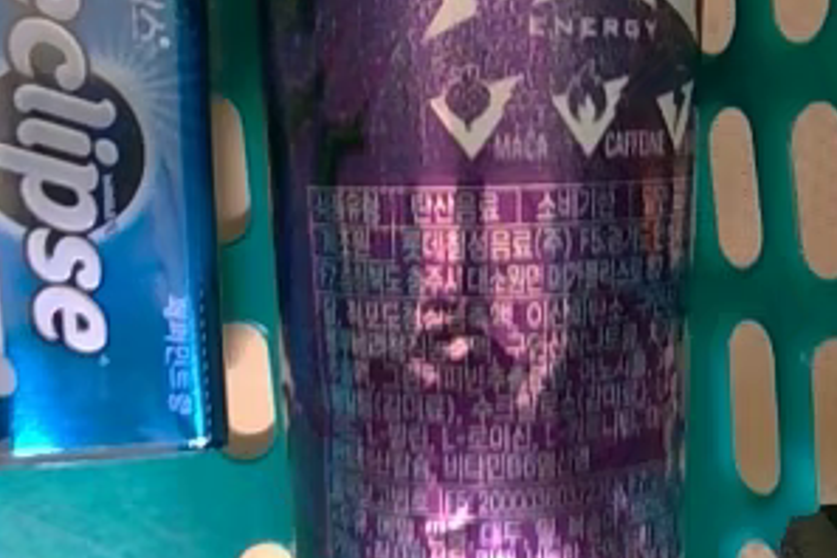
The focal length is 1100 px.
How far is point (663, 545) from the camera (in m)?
0.149
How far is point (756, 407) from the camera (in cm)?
16.6
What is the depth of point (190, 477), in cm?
18.0
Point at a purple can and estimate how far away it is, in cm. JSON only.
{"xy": [494, 350], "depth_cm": 13.1}
